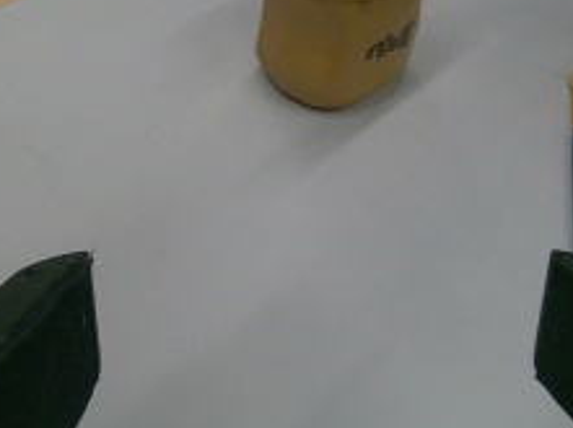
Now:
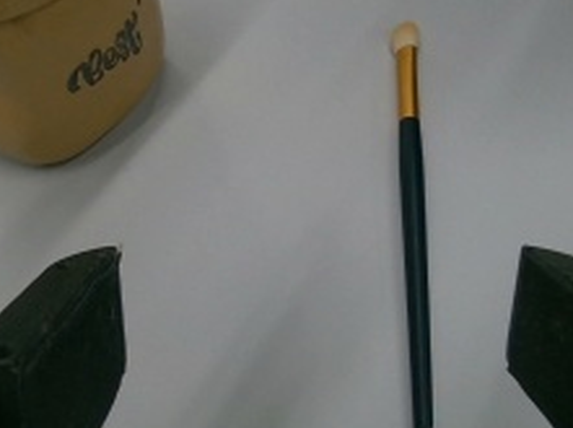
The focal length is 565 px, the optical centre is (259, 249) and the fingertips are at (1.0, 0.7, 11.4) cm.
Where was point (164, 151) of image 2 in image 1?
[401, 118]
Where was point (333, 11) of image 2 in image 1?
[528, 54]
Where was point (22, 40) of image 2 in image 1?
[360, 15]
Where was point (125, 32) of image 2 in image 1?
[406, 30]
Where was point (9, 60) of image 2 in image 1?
[345, 27]
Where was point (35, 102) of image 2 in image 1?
[344, 59]
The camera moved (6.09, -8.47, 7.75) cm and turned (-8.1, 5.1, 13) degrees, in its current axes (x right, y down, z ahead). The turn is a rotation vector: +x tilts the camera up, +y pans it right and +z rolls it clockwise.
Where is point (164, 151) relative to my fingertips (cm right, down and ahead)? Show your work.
Same point in image 1: (401, 118)
Lens distortion: small
With the camera's turn undone = (401, 118) rotated by (8.1, -5.1, -13) degrees = (311, 10)
Parallax in x = 311 - 164 = 147 px
Pixels from centre = 311 - 259 = 52 px
Depth = (focal length · move right - pixels from centre · move ahead) / parallax = (565 · 6.09 - 52 · 7.75) / 147 = (3440.85 - 403) / 147 = 3037.85 / 147 = 20.7 cm
Right of the camera = (x - centre x) · depth / focal length = (164 - 259) · 20.7 / 565 = -3.5 cm
Down from the camera = (y - centre y) · depth / focal length = (151 - 249) · 20.7 / 565 = -3.6 cm
Offset = (right, down, depth) - fingertips = (-3.5, -3.6, 20.7) - (1.0, 0.7, 11.4) = (-4.5, -4.3, 9.3) cm
Would the fingertips close on that exact spot? no
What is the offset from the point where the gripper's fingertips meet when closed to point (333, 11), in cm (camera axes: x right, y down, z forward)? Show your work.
Same point in image 1: (528, 54)
Lens distortion: small
With the camera's turn undone = (528, 54) rotated by (8.1, -5.1, -13) degrees = (424, -85)
Parallax in y = -85 - 11 = -96 px
Pixels from centre = -85 - 249 = -334 px
Depth = (focal length · move down - pixels from centre · move ahead) / parallax = (565 · (-8.47) - (-334) · 7.75) / (-96) = (-4785.55 - (-2588.5)) / (-96) = -2197.05 / (-96) = 22.9 cm
Right of the camera = (x - centre x) · depth / focal length = (333 - 259) · 22.9 / 565 = 3.0 cm
Down from the camera = (y - centre y) · depth / focal length = (11 - 249) · 22.9 / 565 = -9.6 cm
Offset = (right, down, depth) - fingertips = (3.0, -9.6, 22.9) - (1.0, 0.7, 11.4) = (2.0, -10.3, 11.5) cm
Would the fingertips close on that exact spot? no
